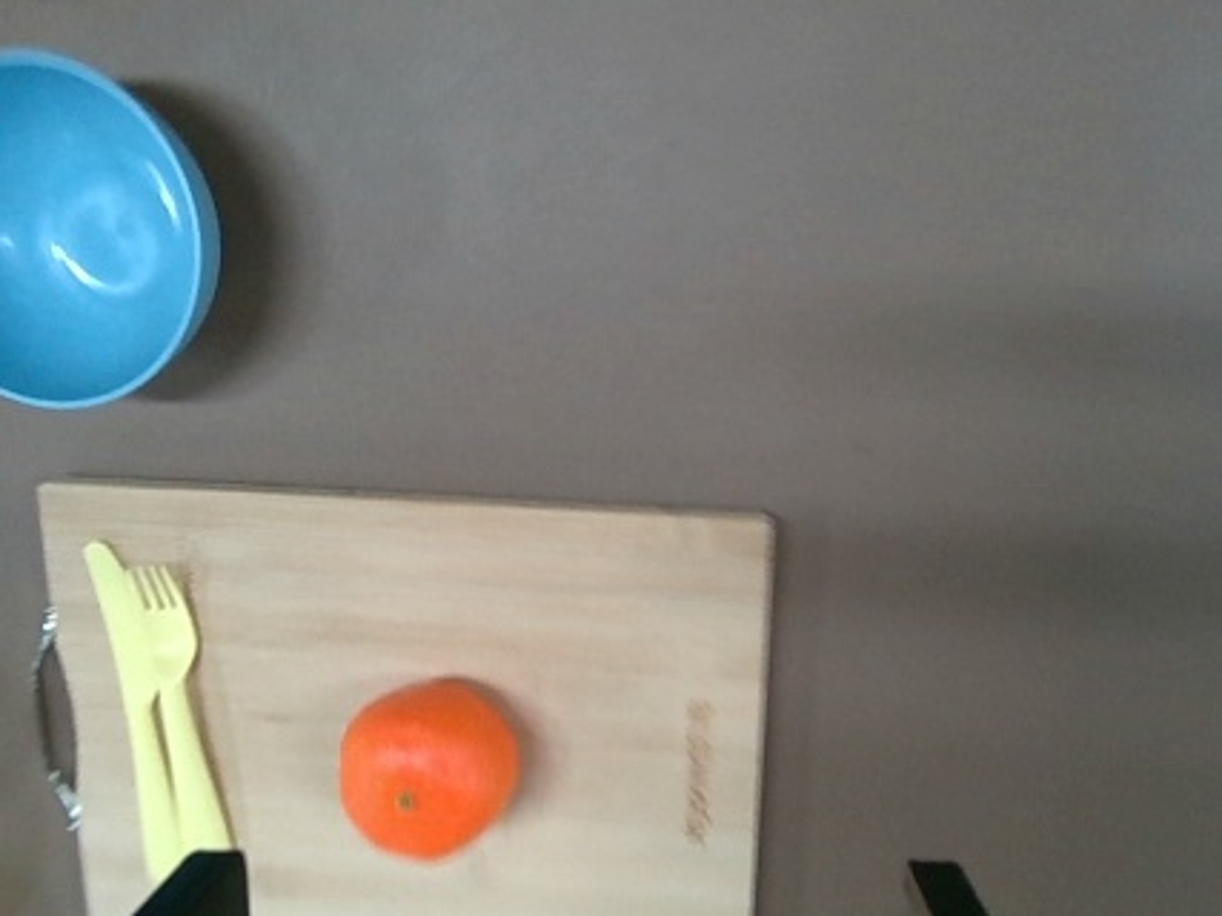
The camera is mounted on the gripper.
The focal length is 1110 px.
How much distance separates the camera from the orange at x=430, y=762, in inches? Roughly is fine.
18
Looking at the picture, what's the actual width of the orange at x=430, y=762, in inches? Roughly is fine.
3
